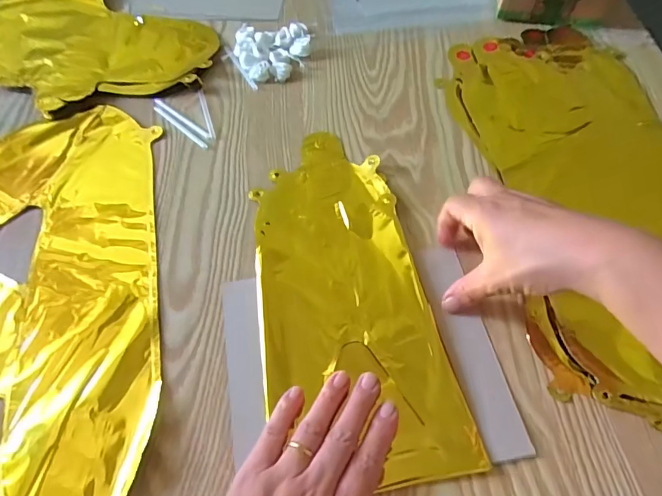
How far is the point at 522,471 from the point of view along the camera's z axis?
29.2 cm

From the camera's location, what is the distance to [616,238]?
24.8 centimetres

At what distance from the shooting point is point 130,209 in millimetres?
412

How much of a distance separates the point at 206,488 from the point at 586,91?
504mm

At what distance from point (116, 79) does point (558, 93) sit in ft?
1.56

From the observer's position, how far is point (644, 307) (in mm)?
238

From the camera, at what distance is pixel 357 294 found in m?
0.36

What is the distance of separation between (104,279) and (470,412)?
303 millimetres

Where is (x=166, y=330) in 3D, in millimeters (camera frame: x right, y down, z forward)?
(-126, 63, 349)

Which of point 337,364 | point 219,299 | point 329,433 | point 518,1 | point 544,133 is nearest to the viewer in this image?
point 329,433

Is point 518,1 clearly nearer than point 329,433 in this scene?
No

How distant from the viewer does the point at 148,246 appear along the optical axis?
1.284ft

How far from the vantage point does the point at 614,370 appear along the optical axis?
324 mm

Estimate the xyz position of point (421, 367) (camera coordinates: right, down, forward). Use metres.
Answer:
(0.064, 0.085, 0.322)

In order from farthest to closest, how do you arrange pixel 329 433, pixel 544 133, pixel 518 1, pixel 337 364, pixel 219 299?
pixel 518 1 → pixel 544 133 → pixel 219 299 → pixel 337 364 → pixel 329 433

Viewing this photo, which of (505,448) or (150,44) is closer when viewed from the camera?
(505,448)

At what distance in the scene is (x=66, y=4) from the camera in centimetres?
57.5

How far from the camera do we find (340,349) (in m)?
0.33

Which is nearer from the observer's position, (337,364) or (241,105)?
(337,364)

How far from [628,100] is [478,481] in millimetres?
403

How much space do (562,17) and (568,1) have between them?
1.8 centimetres

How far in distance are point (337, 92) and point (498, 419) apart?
0.35 m

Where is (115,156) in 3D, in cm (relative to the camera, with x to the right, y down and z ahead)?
(-21.1, -8.9, 44.3)
